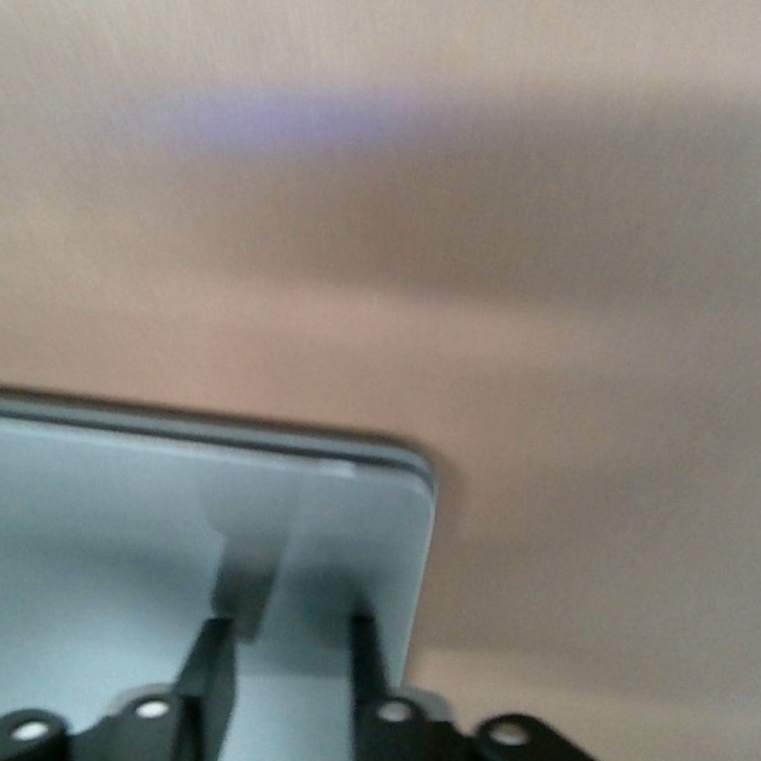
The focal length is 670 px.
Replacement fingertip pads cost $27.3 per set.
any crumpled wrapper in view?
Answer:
No, there's no wrapper in view.
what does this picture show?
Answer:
Black gripper fingers in front of a shiny bluish-grey panel with a rounded corner, against a plain brownish surface.
to point at the point at column 7, row 535 how must the gripper move in left right and up down
Answer:
left 2.8 inches / up 1.2 inches
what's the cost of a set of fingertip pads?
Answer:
$27.3 per set
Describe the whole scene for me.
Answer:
A bluish-grey flat panel with a rounded corner fills the lower left, lying on or against a smooth brownish surface with soft shadows and a faint purple glare. Two black gripper fingers with round silver fasteners reach in from the bottom edge, and their dark reflections or shadows show on the panel.
